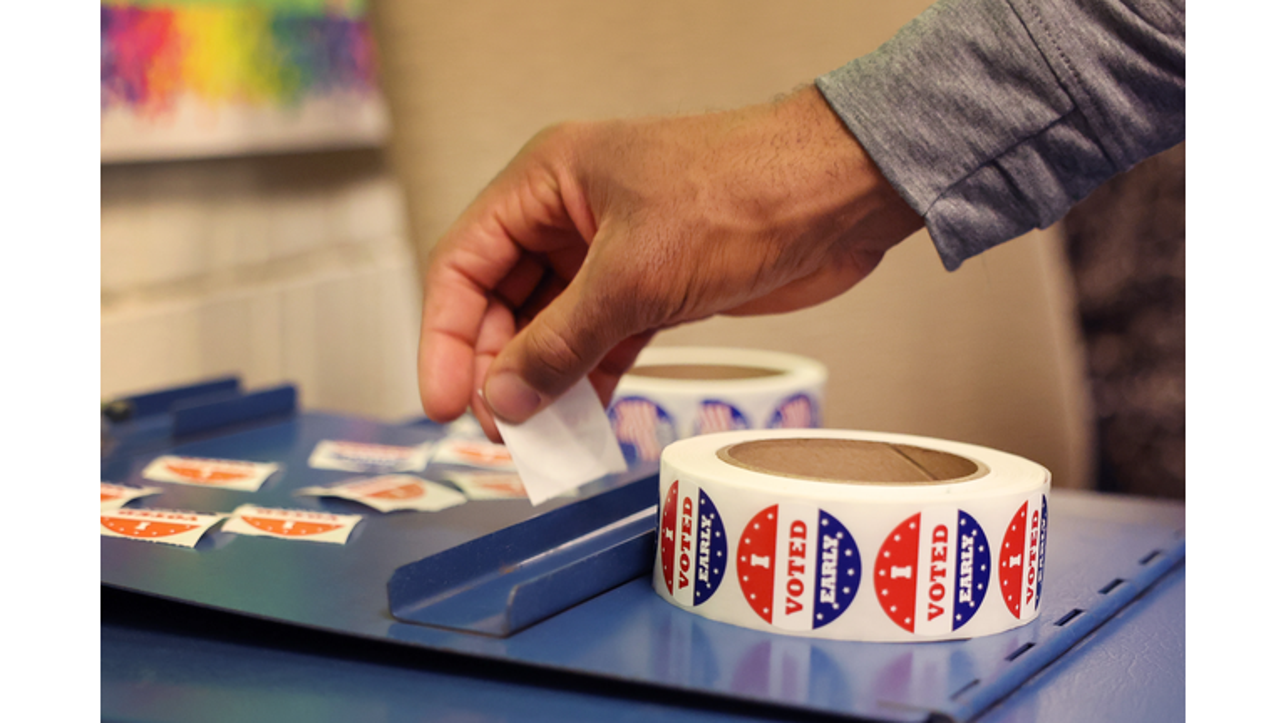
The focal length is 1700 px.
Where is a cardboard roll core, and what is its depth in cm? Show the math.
Pixel: (849, 462)
Edge pixels: (719, 452), (987, 469)
Apparent size = √((987 − 719)² + (469 − 452)²) = 269 px
Physical size ≈ 7.5 cm
Distance = focal length × physical size / apparent size = 1700 × 7.5 / 269 = 47.4 cm
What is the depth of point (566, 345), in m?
0.491
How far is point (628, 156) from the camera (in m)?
0.494
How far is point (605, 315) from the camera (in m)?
0.484
